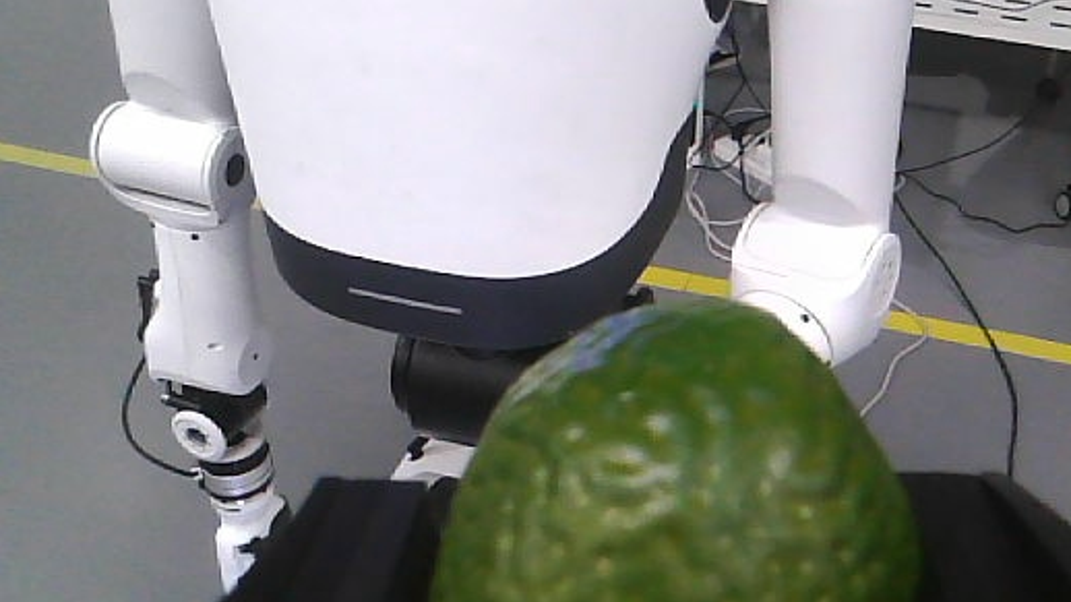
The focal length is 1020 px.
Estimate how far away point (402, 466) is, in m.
1.17
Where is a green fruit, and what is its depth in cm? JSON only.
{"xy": [675, 580], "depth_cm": 8.8}
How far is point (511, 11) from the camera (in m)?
0.51
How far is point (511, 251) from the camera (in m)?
0.60
